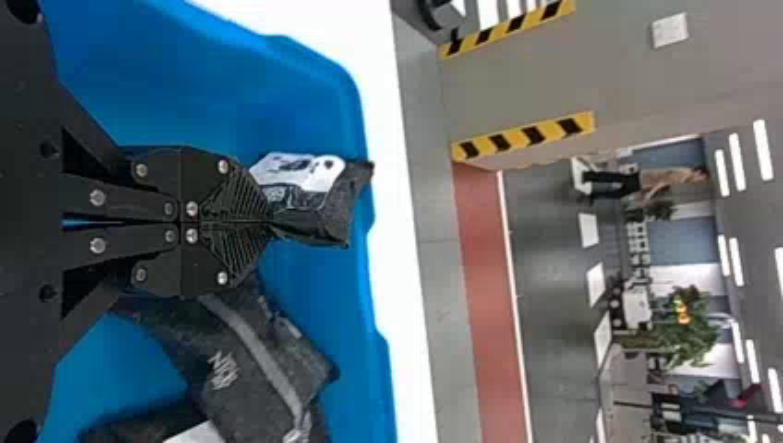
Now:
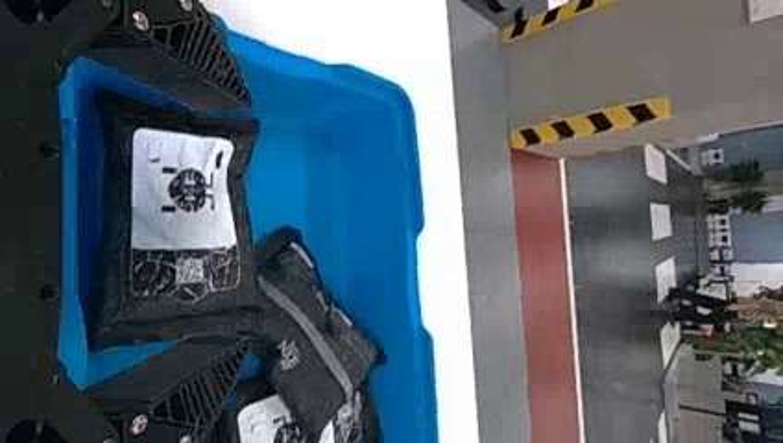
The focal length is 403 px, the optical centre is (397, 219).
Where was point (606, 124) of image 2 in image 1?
[539, 137]
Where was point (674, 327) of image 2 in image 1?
[606, 329]
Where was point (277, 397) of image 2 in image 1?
[208, 425]
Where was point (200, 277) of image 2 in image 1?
moved
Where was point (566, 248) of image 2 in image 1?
[507, 257]
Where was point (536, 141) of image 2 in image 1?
[475, 153]
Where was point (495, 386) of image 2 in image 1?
[446, 399]
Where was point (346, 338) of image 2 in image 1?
[293, 350]
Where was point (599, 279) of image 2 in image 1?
[538, 285]
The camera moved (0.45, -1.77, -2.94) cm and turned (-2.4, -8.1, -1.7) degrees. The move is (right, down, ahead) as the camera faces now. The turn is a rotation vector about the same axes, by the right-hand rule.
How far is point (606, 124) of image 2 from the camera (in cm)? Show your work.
Match in image 1: (539, 137)
Lens distortion: small
Without the rotation = (539, 137) rotated by (2.4, 8.1, 1.7) degrees = (612, 119)
Disparity in x = 612 - 606 = 6 px, too small to triangulate
Depth: about 204.8 cm
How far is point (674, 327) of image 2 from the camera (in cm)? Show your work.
Match in image 1: (606, 329)
Lens distortion: small
Without the rotation = (606, 329) rotated by (2.4, 8.1, 1.7) degrees = (678, 327)
Disparity in x = 678 - 674 = 4 px, too small to triangulate
Depth: about 674.6 cm
